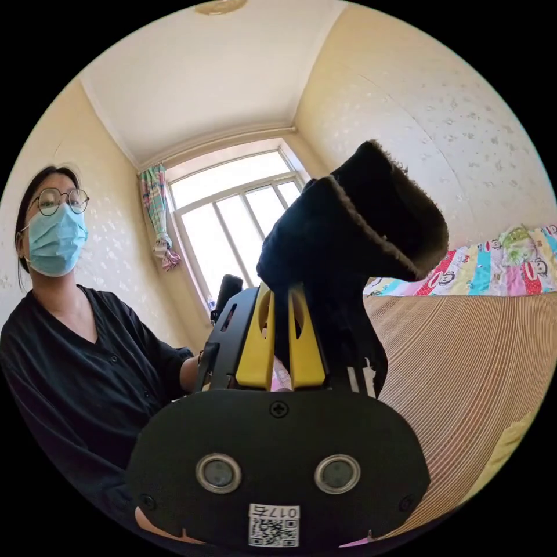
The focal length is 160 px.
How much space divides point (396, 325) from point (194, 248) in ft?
6.80

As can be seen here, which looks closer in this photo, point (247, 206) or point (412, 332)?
point (412, 332)

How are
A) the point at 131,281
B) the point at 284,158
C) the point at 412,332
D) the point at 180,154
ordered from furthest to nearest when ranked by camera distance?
1. the point at 284,158
2. the point at 180,154
3. the point at 131,281
4. the point at 412,332

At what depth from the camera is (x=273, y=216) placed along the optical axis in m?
2.05

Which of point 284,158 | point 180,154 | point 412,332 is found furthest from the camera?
point 284,158

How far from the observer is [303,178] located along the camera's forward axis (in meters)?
2.08

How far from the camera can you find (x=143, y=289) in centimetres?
115.4

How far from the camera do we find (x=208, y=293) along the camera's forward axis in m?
1.77

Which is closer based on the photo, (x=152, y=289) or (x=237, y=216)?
(x=152, y=289)

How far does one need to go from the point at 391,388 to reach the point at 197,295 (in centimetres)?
179.1

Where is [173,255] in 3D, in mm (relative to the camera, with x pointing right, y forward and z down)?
(-1134, 1537, -302)

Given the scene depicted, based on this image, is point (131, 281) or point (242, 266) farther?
point (242, 266)

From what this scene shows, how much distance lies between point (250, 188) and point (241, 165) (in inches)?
19.98

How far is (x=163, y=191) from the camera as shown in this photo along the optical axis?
1482 millimetres

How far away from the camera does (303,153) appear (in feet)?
6.32

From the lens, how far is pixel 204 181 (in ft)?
6.27

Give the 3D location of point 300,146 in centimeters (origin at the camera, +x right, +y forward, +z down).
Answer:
(35.2, 192.5, -206.4)

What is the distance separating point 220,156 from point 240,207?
0.92 m

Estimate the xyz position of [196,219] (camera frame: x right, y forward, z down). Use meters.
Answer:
(-1.032, 1.840, -0.819)

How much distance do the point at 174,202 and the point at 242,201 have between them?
0.96 metres

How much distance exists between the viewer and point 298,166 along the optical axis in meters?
2.02

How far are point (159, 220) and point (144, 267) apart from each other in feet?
1.85

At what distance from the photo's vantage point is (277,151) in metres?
2.16
